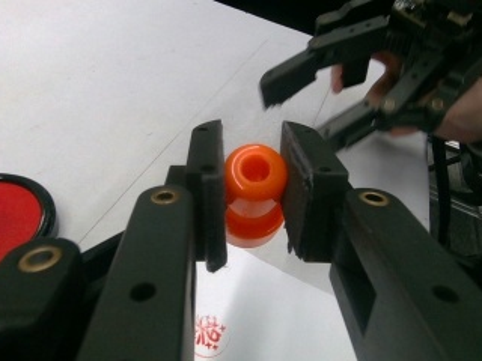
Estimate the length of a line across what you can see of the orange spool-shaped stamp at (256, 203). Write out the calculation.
True size ~ 3.3 cm
Endpoints: (256, 145), (256, 245)
Apparent size = 245 - 145 = 100 px
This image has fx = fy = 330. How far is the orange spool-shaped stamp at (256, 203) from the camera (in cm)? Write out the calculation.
Depth = focal length * true size / apparent size = 330 * 3.3 / 100 = 10.9 cm
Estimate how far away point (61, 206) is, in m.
0.19
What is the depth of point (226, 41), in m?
0.38
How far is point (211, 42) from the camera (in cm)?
36.6
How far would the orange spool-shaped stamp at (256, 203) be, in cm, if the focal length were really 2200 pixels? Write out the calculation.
Depth = focal length * true size / apparent size = 2200 * 3.3 / 100 = 72.6 cm
